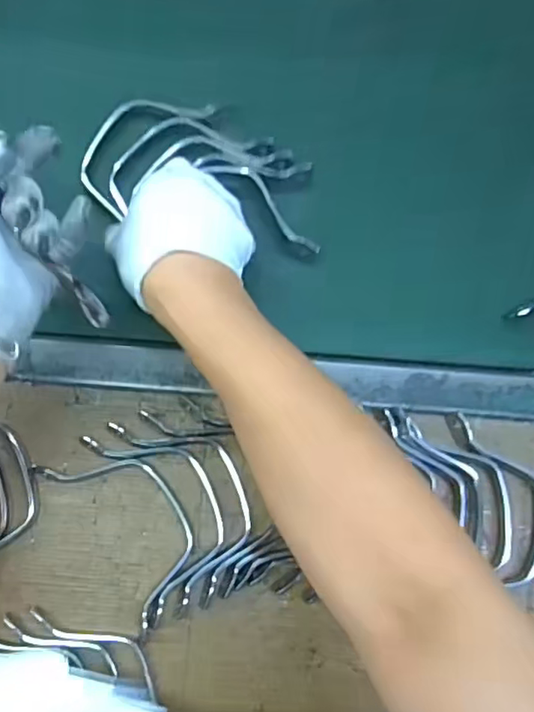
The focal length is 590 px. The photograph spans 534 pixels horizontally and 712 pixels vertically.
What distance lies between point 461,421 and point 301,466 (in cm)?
19.2

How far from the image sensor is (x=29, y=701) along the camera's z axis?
1.063ft

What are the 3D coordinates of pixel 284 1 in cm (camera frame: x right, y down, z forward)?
(0.8, -27.1, 52.3)

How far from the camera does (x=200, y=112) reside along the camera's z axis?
485mm

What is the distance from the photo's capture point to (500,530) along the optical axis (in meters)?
0.434

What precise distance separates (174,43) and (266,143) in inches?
4.83

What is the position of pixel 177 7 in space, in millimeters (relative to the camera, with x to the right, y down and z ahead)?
(-78, -277, 528)

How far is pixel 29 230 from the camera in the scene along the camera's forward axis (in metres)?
0.319

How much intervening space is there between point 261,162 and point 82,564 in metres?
0.330

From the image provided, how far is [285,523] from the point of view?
308 millimetres

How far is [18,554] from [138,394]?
146 mm

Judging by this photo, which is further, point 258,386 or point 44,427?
point 44,427

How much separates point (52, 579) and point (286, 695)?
0.614 feet

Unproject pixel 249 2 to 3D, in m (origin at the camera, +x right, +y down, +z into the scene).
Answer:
(-0.020, -0.275, 0.527)

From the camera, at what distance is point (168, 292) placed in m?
0.344

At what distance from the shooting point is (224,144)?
0.485 metres

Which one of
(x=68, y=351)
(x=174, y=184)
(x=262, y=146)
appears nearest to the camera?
(x=174, y=184)

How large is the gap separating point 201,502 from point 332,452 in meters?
0.153

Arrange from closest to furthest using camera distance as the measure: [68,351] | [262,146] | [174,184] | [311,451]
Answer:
[311,451] < [174,184] < [68,351] < [262,146]

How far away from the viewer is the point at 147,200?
14.86 inches

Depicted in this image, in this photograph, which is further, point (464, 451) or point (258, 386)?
point (464, 451)

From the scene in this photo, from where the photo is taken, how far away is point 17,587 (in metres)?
0.377
